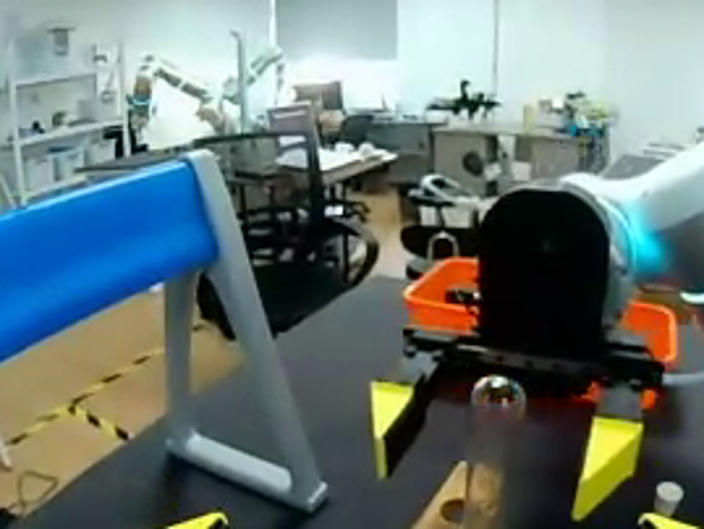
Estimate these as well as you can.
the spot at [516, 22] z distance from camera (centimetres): 475
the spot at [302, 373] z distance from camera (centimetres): 63
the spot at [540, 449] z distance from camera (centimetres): 47
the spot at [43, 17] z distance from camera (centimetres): 389
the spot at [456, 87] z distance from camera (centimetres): 529
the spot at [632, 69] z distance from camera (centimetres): 435
